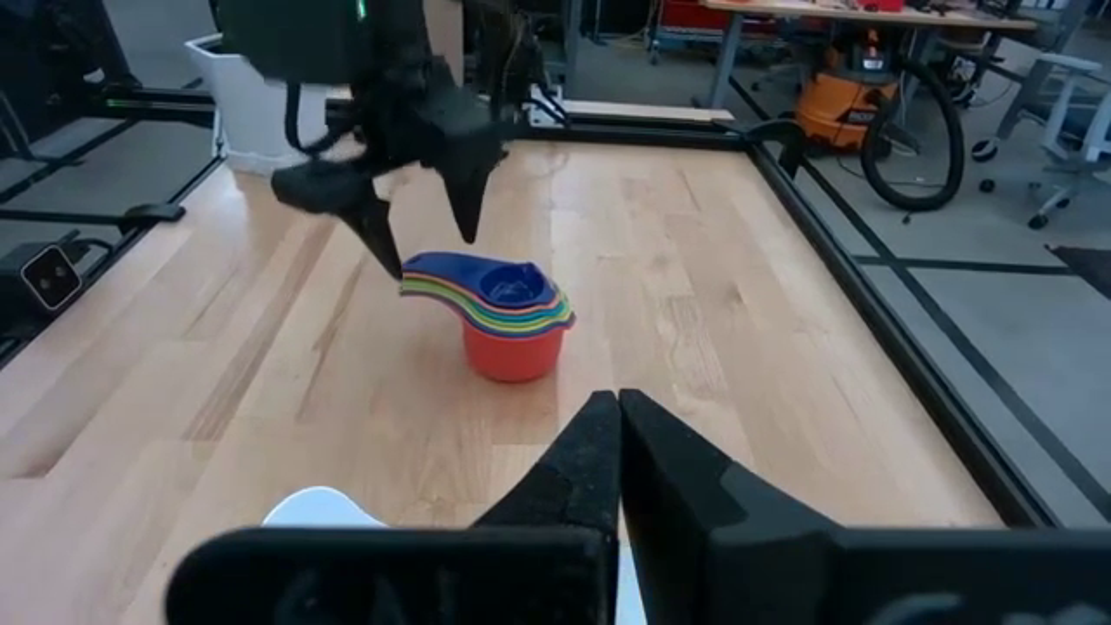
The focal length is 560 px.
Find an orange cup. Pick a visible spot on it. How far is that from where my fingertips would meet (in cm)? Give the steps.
Where the fingertips would meet: pixel (610, 408), depth: about 10.9 cm
Orange cup: pixel (507, 358), depth: about 41.8 cm
Forward = object depth - fingertip depth = 41.8 - 10.9 = 30.9 cm
Right of the fingertips: about -4.7 cm
Down from the fingertips: about 1.5 cm
Total distance = sqrt(forward^2 + right^2 + down^2) = sqrt(30.9^2 + (-4.7)^2 + 1.5^2) = 31.3 cm
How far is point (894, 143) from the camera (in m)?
3.277
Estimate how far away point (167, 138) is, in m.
2.722
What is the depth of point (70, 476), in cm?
34.9
